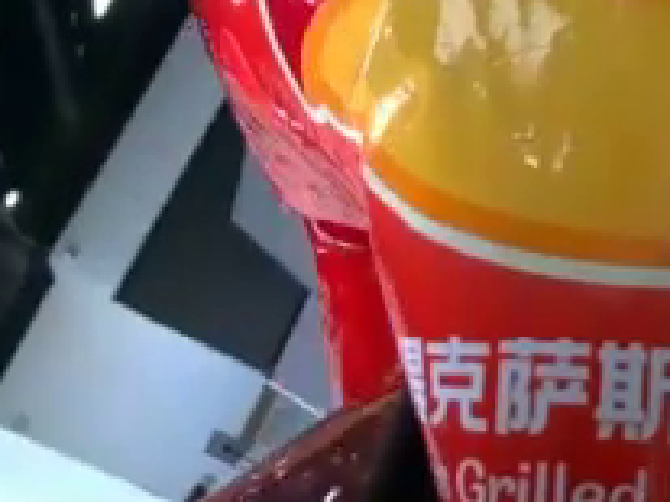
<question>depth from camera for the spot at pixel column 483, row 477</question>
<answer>roughly 2.9 inches</answer>
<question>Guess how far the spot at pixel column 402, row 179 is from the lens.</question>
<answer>roughly 3.0 inches</answer>
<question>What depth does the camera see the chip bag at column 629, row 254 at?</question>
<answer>roughly 2.7 inches</answer>
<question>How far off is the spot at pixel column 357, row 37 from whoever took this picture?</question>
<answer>roughly 3.2 inches</answer>
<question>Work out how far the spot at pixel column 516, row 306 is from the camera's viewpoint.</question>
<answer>roughly 2.8 inches</answer>
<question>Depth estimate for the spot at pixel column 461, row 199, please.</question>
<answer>roughly 2.9 inches</answer>
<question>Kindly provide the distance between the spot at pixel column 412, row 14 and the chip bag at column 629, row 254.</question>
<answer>roughly 0.9 inches</answer>
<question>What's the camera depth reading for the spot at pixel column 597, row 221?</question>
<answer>roughly 2.7 inches</answer>
